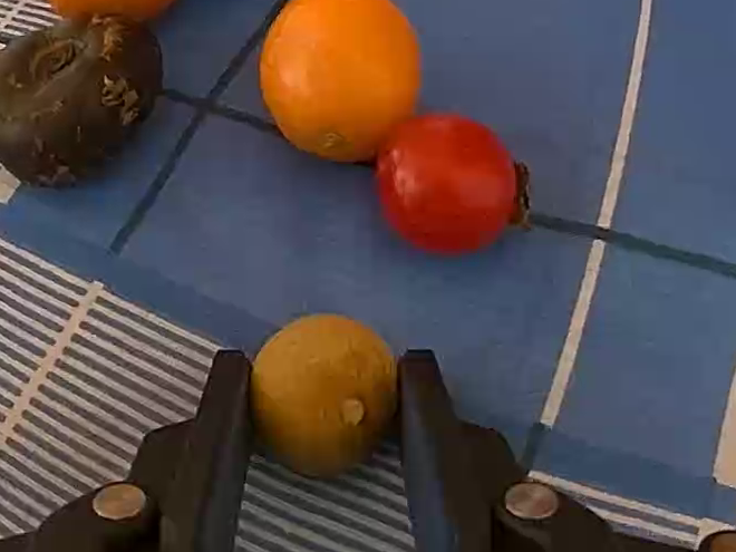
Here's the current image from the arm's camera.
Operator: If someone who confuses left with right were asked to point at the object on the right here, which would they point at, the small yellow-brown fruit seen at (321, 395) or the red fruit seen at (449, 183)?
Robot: The small yellow-brown fruit.
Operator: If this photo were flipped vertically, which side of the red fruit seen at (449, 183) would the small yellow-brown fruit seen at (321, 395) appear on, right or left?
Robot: Left.
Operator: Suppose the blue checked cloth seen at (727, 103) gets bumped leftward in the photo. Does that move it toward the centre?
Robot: Yes.
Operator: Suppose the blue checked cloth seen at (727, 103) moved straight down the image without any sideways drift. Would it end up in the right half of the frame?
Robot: Yes.
